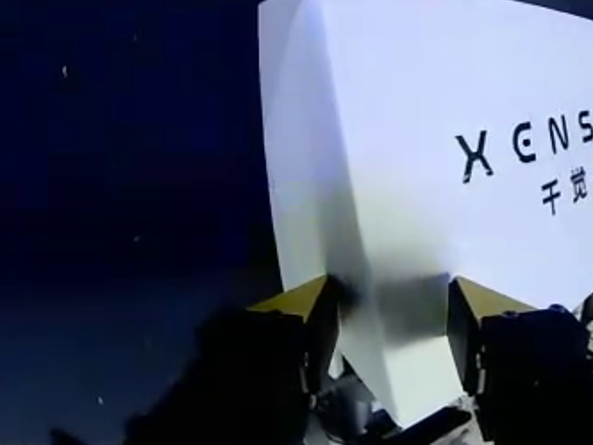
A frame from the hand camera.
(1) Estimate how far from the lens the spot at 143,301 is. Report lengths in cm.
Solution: The camera is 15 cm from the spot at 143,301.
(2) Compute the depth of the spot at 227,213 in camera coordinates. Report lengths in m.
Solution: Looks like 0.15 m.
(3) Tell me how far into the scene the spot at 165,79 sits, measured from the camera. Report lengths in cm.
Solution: That's 12 cm.
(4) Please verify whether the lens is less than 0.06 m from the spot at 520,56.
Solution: nope
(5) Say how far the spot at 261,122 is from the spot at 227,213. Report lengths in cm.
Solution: The distance is about 4 cm.
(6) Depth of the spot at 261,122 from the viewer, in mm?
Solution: Around 138 mm.
